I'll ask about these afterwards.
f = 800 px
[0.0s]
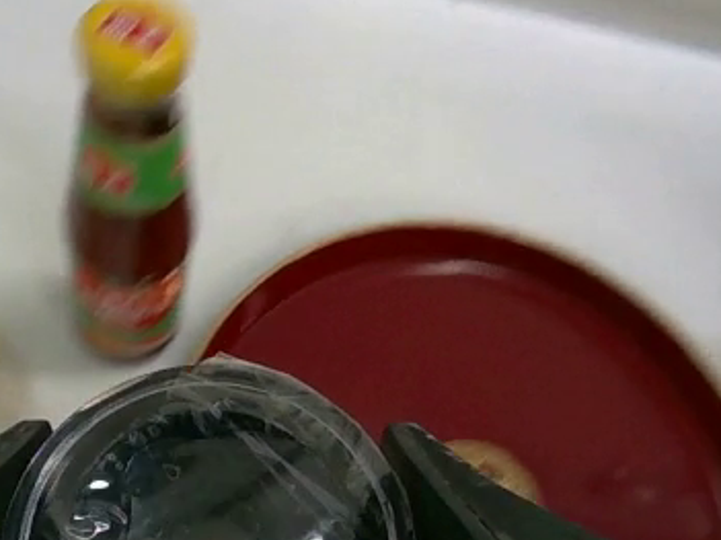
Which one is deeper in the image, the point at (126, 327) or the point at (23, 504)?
the point at (126, 327)
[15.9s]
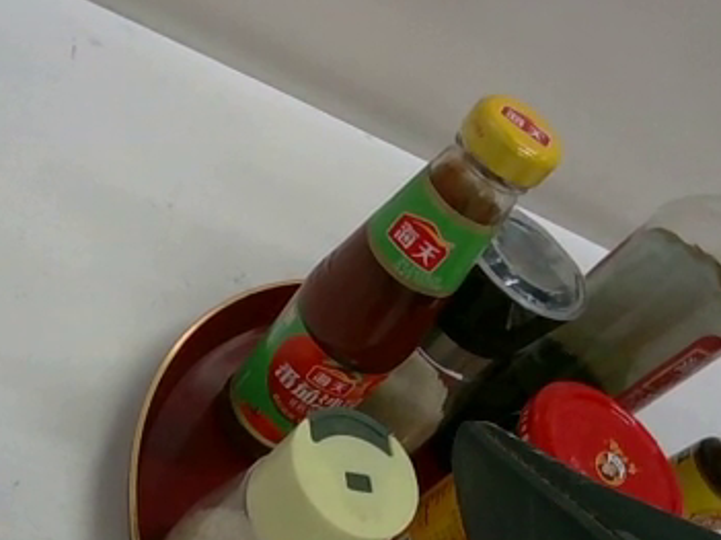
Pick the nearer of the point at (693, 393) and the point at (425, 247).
the point at (425, 247)
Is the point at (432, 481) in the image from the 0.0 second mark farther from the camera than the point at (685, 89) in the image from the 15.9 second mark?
no
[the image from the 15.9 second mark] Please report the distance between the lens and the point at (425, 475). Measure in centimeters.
approximately 41.9 centimetres
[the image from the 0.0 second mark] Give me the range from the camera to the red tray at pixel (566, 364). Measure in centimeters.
approximately 43.9 centimetres
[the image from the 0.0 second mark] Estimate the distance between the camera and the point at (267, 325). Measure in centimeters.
approximately 40.2 centimetres
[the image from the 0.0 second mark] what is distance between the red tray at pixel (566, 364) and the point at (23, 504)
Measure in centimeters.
approximately 36.2 centimetres
